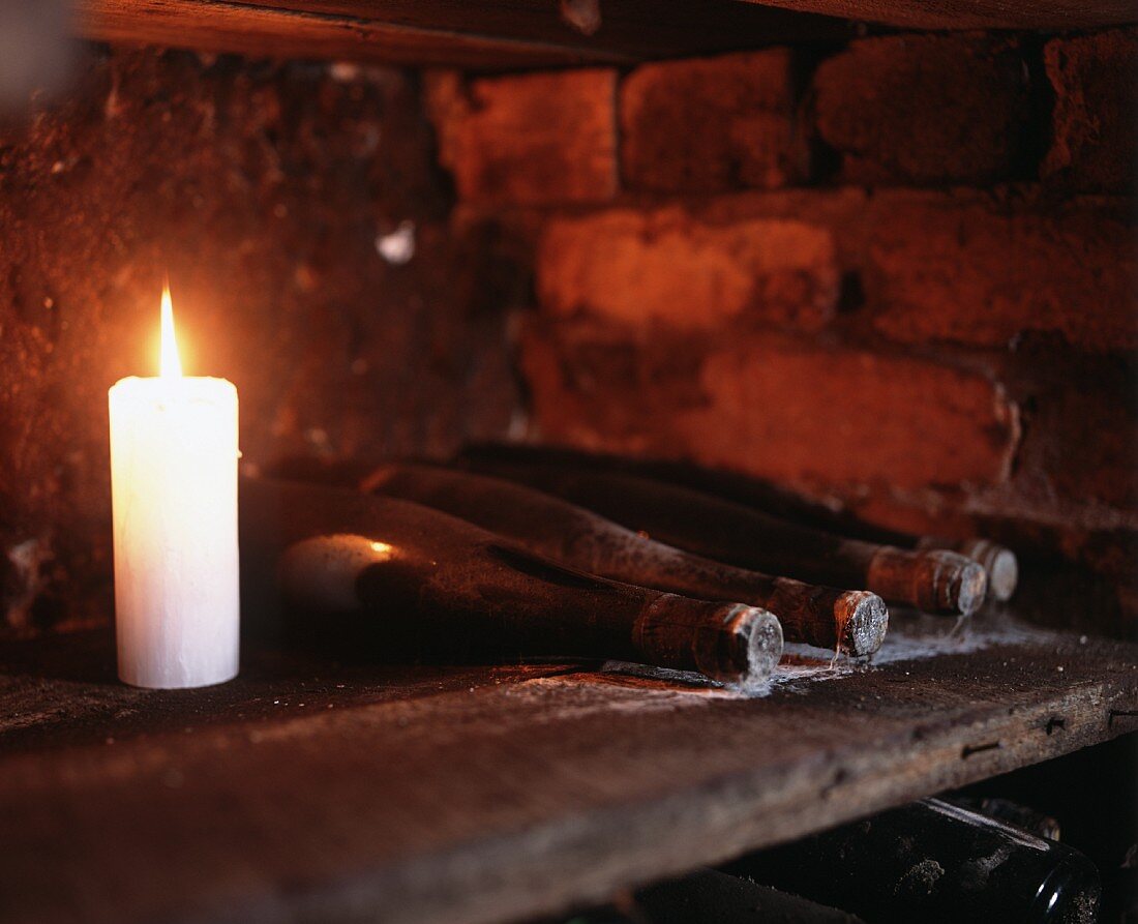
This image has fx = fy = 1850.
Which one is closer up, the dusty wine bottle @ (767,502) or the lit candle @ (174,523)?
the lit candle
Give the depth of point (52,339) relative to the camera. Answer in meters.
~0.786 m
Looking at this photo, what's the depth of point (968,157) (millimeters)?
~780 mm
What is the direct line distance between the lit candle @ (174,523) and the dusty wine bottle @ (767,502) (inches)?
~11.6 in
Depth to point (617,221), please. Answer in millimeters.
~939 mm
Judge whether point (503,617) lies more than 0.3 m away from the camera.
yes
